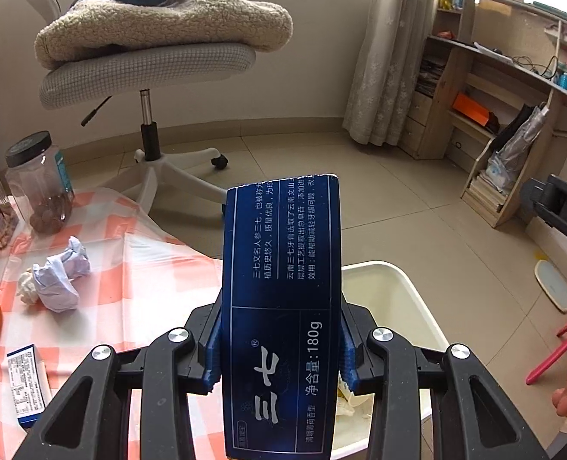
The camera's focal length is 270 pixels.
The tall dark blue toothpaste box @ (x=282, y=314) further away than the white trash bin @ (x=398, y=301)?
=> No
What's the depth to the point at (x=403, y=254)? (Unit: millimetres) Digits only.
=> 774
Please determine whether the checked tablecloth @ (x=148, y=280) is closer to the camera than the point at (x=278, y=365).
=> No
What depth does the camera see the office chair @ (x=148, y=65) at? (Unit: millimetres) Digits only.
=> 348
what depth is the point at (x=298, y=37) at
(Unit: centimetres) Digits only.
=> 103.8
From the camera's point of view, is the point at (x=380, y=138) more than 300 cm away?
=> No
